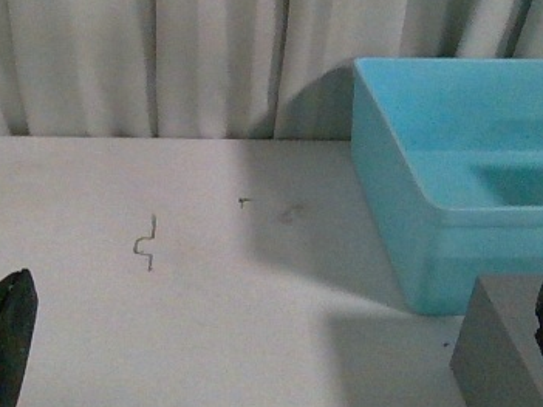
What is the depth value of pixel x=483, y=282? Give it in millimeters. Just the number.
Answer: 376
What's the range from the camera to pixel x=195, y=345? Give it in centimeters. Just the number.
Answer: 42.6
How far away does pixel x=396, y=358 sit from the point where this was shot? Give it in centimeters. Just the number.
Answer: 43.2
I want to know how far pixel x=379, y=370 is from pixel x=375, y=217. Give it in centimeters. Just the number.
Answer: 15.2
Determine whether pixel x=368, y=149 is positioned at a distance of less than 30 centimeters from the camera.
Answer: no
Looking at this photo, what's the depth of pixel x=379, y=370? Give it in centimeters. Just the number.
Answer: 42.2
